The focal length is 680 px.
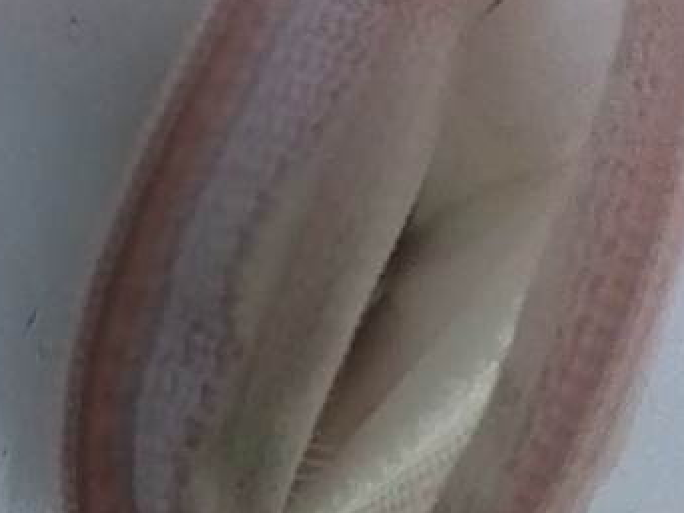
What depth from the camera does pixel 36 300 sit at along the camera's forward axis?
10.3cm

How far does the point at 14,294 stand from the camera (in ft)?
0.323

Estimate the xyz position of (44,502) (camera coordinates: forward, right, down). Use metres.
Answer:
(0.127, -0.061, 0.052)

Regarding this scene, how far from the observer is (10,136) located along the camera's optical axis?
8.7 cm

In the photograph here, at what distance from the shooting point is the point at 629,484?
26.95 inches

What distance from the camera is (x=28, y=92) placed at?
0.283 ft

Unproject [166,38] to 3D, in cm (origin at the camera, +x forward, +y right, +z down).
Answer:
(10.6, -2.8, -3.6)

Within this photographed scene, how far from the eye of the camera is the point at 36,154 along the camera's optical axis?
0.092 metres

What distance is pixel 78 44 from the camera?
91mm

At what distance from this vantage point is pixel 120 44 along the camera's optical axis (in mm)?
98

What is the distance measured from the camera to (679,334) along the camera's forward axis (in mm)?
676
